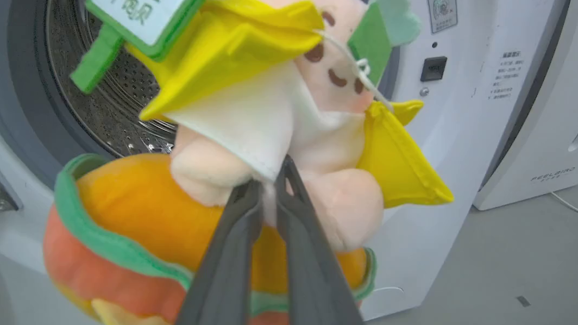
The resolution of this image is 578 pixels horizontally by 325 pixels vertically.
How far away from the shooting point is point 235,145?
88 mm

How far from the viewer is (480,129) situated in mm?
282

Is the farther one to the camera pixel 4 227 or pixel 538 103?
pixel 538 103

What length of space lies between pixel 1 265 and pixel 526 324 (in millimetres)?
795

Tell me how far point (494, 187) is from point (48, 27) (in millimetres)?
864

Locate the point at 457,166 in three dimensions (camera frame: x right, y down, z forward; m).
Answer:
(0.187, 0.004, 0.305)

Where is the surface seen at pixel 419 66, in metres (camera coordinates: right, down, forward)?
(0.119, -0.089, 0.245)

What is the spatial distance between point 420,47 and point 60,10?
34.1 cm

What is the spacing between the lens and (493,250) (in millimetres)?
637

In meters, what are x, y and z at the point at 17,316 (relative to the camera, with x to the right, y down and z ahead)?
(-0.316, 0.180, 0.287)

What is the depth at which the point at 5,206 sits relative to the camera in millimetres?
223

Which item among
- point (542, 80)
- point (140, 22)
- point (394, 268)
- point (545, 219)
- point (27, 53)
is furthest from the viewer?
point (545, 219)

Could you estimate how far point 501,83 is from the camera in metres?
0.253

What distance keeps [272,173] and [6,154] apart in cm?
25.4

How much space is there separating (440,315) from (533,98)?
466mm

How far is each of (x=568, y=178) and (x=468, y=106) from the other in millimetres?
736

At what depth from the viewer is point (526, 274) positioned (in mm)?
585

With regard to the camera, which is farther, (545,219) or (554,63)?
(545,219)

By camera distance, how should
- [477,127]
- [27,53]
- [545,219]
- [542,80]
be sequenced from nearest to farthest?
[27,53]
[477,127]
[542,80]
[545,219]

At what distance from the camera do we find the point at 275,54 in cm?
8.0

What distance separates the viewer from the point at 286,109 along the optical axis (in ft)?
0.307

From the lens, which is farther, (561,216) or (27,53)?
(561,216)

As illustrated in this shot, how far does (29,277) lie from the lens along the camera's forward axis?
257 mm
